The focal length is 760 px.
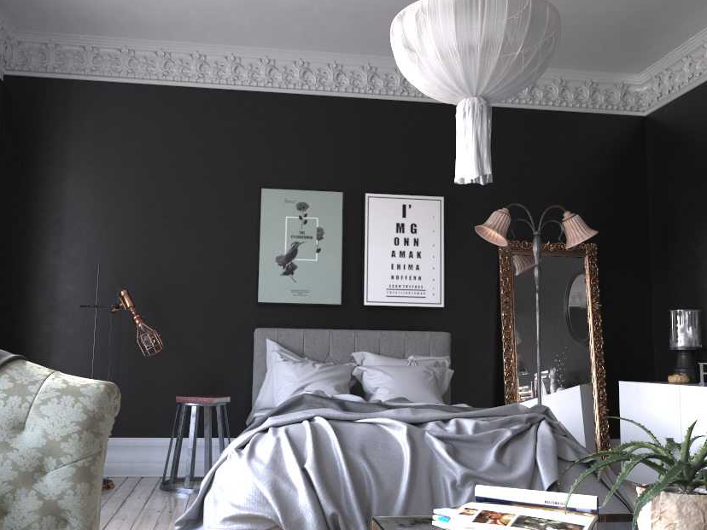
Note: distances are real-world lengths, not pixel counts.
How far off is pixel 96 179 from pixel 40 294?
3.68 feet

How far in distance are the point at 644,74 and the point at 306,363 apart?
4413 millimetres

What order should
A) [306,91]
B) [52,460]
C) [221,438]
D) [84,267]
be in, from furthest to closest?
[306,91] → [84,267] → [221,438] → [52,460]

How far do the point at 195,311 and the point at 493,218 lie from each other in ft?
9.06

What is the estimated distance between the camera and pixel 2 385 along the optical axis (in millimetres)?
2675

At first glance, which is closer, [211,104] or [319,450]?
[319,450]

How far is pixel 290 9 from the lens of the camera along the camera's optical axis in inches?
247

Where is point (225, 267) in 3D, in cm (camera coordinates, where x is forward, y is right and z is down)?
(686, -116, 2)

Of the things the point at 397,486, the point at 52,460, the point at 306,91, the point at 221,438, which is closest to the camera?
the point at 52,460

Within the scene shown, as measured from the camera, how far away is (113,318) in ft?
21.8

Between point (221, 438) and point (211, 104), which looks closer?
point (221, 438)

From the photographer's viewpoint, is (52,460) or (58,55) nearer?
(52,460)

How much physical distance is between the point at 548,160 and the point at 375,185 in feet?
5.78

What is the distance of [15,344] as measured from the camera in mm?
6498

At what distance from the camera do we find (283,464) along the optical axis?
13.3 ft

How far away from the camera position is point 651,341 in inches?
292

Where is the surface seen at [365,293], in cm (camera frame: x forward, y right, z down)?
(698, 11, 26)

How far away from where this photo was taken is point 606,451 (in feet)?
6.15

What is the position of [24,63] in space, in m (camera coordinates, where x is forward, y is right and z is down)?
(6.74, -2.96, -1.81)

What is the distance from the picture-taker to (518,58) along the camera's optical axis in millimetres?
3281

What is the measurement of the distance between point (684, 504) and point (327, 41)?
587 cm

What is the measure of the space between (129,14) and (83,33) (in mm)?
671

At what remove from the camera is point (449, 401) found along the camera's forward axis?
6.89 m
